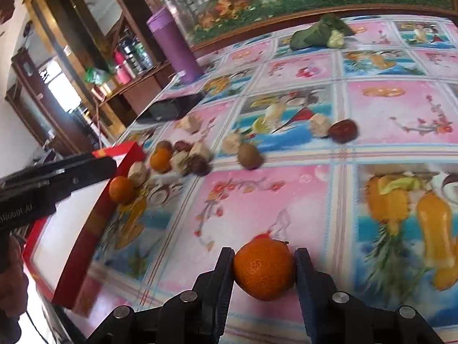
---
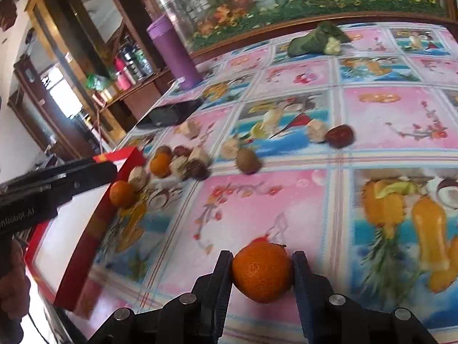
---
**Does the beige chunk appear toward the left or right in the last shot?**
Right.

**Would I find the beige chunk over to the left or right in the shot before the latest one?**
Right.

